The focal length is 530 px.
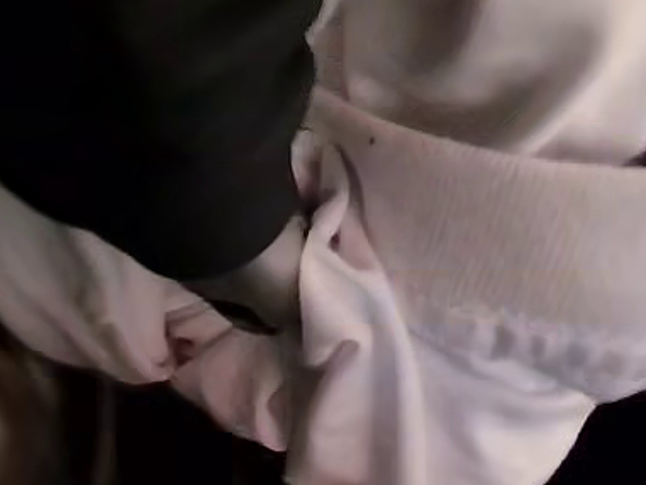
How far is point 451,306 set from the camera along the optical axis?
0.377 ft

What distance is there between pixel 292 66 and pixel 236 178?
1.51 inches

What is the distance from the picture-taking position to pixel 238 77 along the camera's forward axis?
0.112m

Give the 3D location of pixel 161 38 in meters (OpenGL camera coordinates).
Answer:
(-0.029, 0.037, -0.102)

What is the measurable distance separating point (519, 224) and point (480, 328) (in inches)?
0.94

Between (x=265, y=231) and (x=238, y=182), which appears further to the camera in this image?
(x=265, y=231)

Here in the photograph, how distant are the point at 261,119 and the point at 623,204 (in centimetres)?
7.5

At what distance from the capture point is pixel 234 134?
0.392 feet

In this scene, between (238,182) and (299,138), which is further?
(299,138)

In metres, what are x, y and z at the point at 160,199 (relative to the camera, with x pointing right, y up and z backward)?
(-0.033, 0.009, -0.113)

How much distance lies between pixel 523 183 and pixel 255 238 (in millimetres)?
64

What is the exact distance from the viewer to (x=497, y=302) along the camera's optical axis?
4.50 inches

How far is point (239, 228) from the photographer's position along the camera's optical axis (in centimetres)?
11.8

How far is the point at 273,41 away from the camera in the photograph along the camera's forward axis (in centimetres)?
11.2

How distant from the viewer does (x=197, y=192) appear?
100 mm

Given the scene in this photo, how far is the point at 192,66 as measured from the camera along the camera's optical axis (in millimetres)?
106
